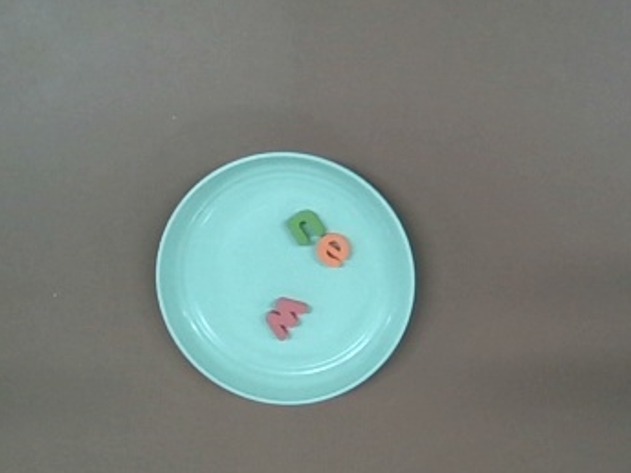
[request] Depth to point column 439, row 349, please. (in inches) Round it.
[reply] Estimated at 23 inches.
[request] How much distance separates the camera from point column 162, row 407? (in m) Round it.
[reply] Maybe 0.60 metres.
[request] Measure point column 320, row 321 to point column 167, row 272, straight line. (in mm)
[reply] ~125 millimetres
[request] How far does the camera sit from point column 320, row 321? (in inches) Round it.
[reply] Its depth is about 23 inches.
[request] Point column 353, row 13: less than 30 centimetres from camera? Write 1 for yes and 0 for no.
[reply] 0
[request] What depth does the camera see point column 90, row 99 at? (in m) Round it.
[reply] Roughly 0.56 metres from the viewpoint.
